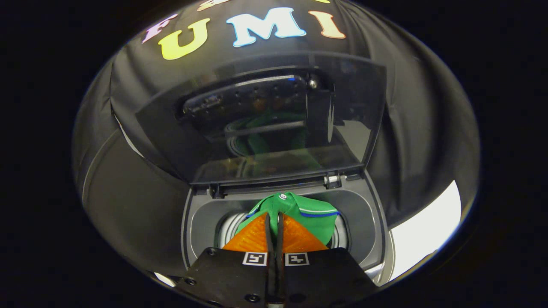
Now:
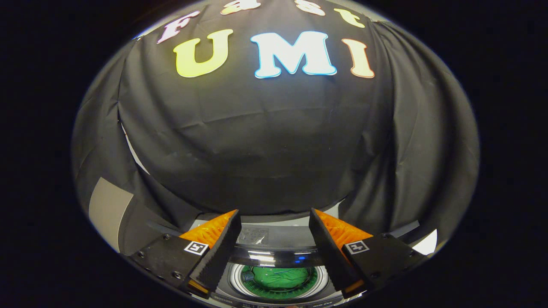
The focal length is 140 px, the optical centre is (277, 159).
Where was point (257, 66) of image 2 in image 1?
[235, 39]
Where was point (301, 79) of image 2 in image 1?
[275, 42]
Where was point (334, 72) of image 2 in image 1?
[303, 33]
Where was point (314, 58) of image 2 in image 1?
[284, 26]
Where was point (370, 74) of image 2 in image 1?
[341, 36]
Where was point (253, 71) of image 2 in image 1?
[231, 42]
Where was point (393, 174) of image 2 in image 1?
[385, 120]
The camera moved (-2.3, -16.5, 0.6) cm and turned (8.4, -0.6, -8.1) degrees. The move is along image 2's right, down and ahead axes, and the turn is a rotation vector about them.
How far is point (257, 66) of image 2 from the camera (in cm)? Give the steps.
Match in image 1: (235, 39)
Lens distortion: too large to triangulate
Estimated depth ≈ 46.5 cm
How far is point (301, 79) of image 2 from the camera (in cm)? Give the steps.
Match in image 1: (275, 42)
Lens distortion: too large to triangulate
Estimated depth ≈ 49.5 cm
